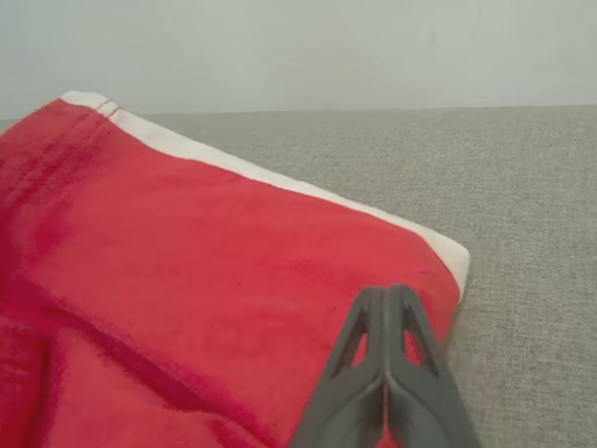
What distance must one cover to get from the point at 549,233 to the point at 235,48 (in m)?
0.442

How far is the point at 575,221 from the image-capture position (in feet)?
0.643

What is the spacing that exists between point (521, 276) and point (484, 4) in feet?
1.119

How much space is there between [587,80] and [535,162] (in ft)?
0.817

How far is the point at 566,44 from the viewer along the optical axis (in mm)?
422

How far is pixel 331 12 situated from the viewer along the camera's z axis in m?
0.500

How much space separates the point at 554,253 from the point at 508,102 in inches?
12.88

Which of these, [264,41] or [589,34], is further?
[264,41]

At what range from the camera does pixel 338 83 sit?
0.535 m

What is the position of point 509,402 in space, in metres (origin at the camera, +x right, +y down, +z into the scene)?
(0.063, 0.054, 0.139)

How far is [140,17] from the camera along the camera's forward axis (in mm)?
592

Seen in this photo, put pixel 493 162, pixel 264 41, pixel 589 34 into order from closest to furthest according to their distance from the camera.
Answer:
pixel 493 162 → pixel 589 34 → pixel 264 41

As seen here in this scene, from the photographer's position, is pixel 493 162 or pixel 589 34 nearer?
pixel 493 162

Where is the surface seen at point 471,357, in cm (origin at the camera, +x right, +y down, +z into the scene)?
(5.6, 4.3, 15.6)

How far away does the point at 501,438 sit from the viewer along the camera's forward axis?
13.1cm

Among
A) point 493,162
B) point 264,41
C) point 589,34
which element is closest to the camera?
point 493,162

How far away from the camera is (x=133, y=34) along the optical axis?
0.607m

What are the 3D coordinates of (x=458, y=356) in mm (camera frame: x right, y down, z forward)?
(53, 44, 158)

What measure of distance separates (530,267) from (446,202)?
5.9 cm

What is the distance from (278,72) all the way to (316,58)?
4.7cm

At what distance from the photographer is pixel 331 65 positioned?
528 millimetres

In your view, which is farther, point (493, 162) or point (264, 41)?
point (264, 41)

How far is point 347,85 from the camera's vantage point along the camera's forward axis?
1.746ft
